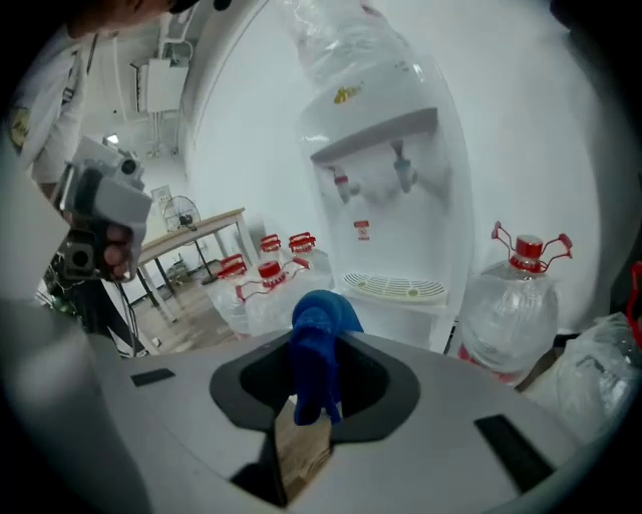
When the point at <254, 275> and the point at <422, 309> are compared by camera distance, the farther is the point at <254, 275>.
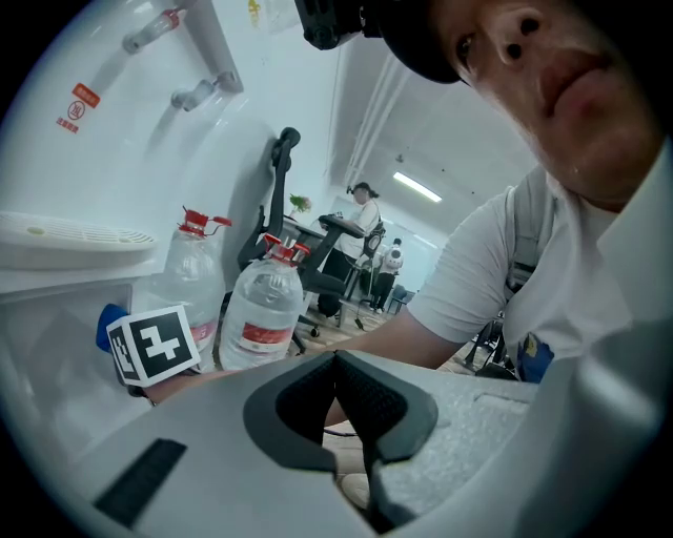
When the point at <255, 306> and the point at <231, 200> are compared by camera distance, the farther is the point at <231, 200>.
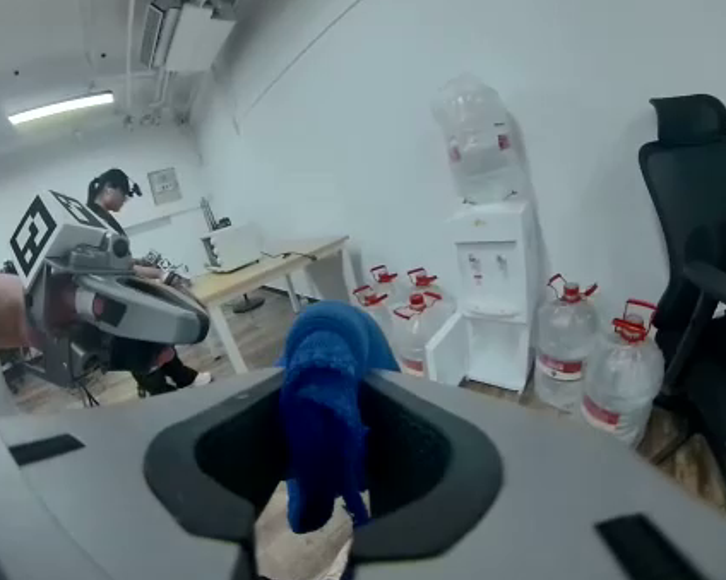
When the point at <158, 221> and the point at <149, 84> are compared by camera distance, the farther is the point at <158, 221>.
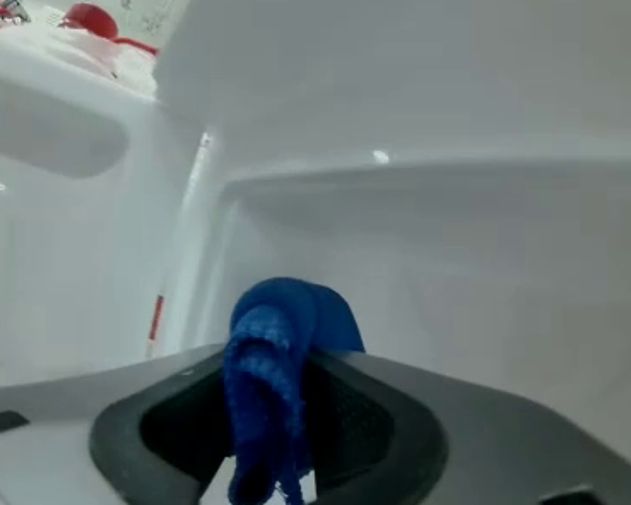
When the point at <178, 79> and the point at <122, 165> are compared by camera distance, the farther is the point at <122, 165>.
